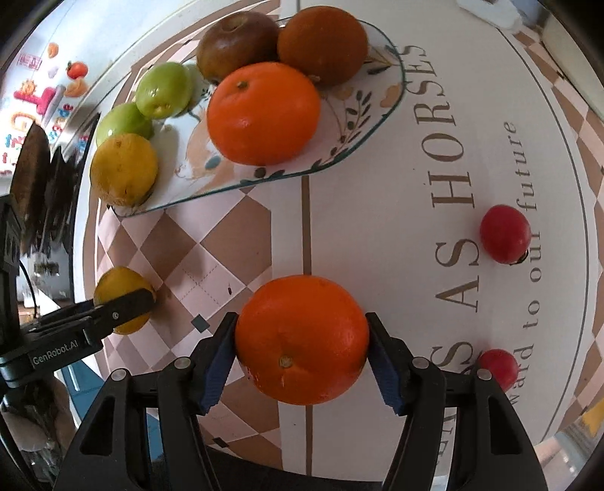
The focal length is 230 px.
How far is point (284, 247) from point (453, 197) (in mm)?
106

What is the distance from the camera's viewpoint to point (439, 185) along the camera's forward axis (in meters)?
0.112

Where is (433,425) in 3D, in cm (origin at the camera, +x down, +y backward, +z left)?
(4.6, -4.3, -3.6)

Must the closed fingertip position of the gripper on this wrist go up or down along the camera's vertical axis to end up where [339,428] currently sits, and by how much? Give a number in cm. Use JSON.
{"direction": "down", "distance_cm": 8.0}

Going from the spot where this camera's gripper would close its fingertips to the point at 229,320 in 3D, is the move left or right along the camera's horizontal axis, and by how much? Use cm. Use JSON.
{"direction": "left", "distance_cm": 3.6}

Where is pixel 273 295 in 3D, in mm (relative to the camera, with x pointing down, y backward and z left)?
(16, -97, 11)

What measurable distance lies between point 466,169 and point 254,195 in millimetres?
136

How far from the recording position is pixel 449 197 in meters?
0.110

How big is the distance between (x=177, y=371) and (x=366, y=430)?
12.7cm

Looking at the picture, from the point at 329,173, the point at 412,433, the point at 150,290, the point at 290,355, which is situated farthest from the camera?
the point at 150,290

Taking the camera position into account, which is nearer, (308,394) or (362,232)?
(308,394)

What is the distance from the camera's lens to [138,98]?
0.127m

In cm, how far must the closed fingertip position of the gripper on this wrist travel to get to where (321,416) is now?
7.1

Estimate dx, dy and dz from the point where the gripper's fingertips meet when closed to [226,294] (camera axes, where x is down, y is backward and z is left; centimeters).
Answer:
(-1.1, -2.2, 5.1)

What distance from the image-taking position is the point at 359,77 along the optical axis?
0.114 m

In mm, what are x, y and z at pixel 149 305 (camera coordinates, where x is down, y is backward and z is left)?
(37, -150, 117)

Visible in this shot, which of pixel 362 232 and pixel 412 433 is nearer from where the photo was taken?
pixel 412 433

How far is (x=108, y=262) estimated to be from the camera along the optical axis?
0.678ft

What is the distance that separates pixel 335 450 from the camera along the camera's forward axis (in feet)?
0.410

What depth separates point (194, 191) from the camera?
0.132 m

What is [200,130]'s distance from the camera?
0.512 ft

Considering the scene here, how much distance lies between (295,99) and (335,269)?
9.2 centimetres

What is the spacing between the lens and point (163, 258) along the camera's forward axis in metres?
0.172

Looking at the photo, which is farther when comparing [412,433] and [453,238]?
[453,238]

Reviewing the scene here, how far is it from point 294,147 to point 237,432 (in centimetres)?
21.2

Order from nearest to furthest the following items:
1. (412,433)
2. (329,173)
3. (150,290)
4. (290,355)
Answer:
(412,433)
(290,355)
(329,173)
(150,290)

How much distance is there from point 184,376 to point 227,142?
10.4 cm
